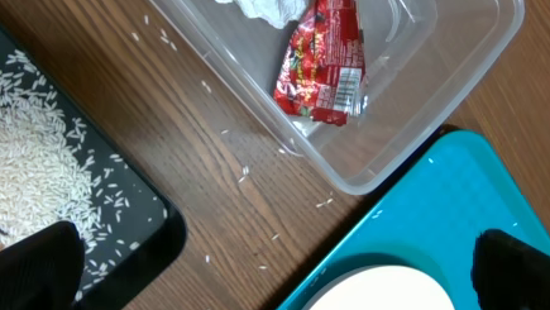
How far left or right of the fingertips is the red wrapper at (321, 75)? In cm, please. Leave out the unit. Use signs: + is right. 3.3
Along the gripper's pointing direction, how far is the fingertip plane from the red wrapper? In cm, please. Leave out the unit. 22.0
